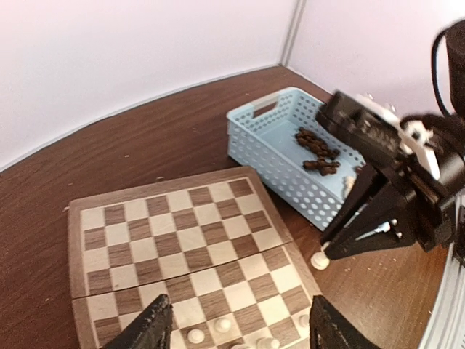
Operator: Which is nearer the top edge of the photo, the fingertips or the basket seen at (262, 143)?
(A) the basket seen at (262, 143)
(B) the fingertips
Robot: A
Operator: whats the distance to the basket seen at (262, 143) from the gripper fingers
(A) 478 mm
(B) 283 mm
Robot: B
